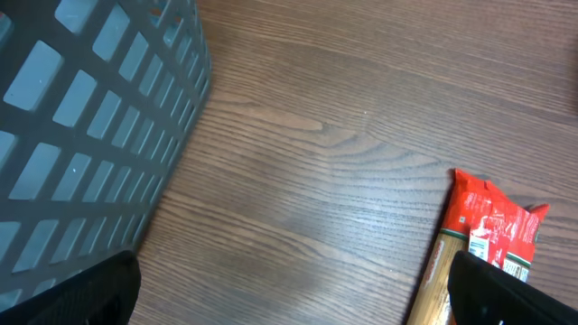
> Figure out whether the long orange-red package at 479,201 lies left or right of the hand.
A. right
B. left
A
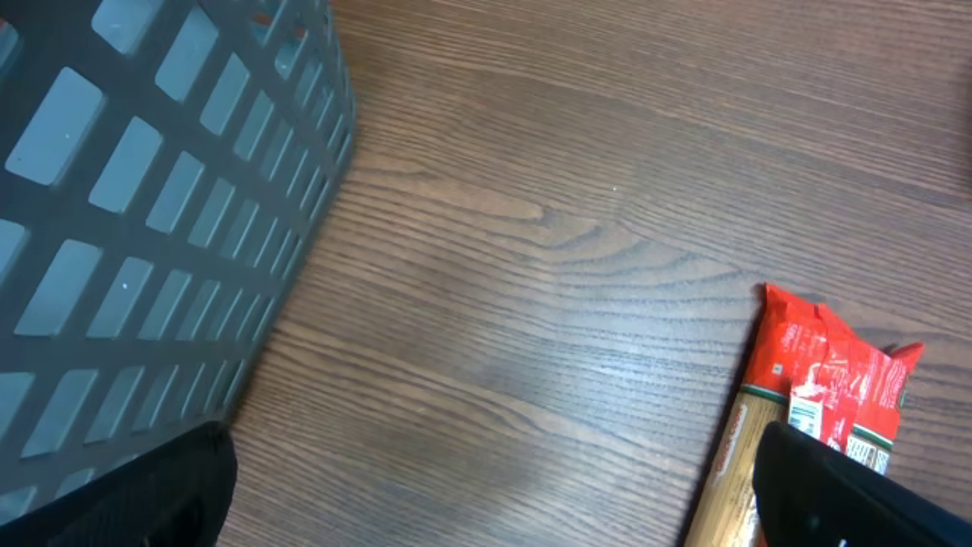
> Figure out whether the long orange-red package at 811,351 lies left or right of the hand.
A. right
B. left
A
